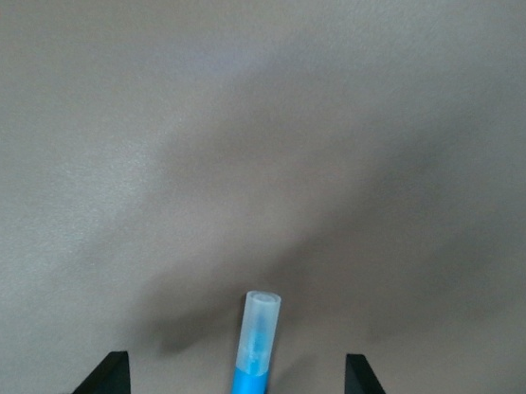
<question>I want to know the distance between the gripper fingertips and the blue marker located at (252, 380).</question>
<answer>1.1 centimeters</answer>
